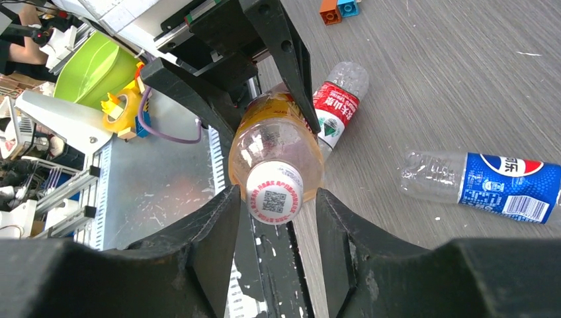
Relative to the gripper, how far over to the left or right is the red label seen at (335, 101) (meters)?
right by 0.079
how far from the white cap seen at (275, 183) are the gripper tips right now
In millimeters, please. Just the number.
13
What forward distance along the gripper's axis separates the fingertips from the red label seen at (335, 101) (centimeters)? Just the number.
24.6
